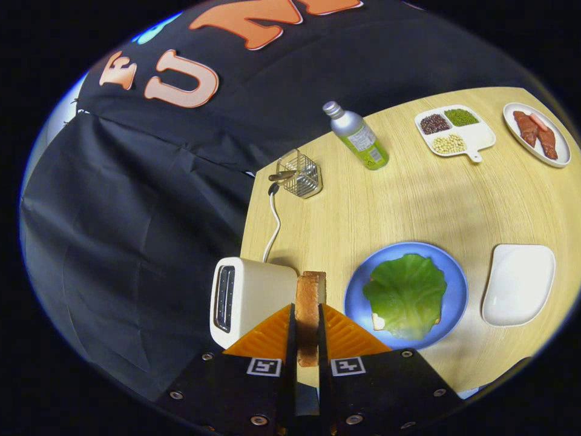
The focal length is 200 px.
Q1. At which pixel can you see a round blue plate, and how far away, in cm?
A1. (456,296), 18.8 cm

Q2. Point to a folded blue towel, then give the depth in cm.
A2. I can't answer that: there isn't a folded blue towel in the photo.

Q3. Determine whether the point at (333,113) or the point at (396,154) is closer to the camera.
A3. The point at (333,113) is nearer.

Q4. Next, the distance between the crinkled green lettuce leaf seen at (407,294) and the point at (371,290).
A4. They're about 6.3 cm apart.

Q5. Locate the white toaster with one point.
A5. (244,300)

